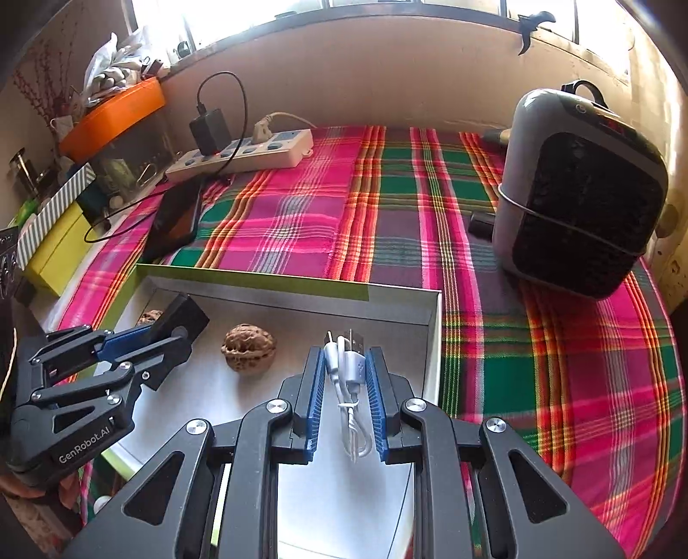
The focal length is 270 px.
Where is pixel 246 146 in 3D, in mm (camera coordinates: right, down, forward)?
(-138, -205, 324)

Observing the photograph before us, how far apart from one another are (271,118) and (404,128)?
205 millimetres

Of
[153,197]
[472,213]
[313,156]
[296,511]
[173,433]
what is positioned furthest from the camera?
[153,197]

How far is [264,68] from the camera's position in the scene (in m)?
0.328

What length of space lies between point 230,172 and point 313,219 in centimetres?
19.3

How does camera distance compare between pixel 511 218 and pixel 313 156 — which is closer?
pixel 511 218

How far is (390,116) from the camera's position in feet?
1.220

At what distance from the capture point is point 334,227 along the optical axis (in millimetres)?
221

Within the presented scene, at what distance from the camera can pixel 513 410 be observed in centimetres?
11.4

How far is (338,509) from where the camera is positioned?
9.9 cm

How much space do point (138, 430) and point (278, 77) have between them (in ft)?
1.701

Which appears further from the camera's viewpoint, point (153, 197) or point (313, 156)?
point (153, 197)

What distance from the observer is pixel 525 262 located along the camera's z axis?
0.143 meters

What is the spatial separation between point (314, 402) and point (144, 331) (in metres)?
0.138

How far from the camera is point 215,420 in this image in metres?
0.134

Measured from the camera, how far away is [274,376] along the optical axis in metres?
0.148

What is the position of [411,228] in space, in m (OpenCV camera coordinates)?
(0.057, -0.049, 0.210)
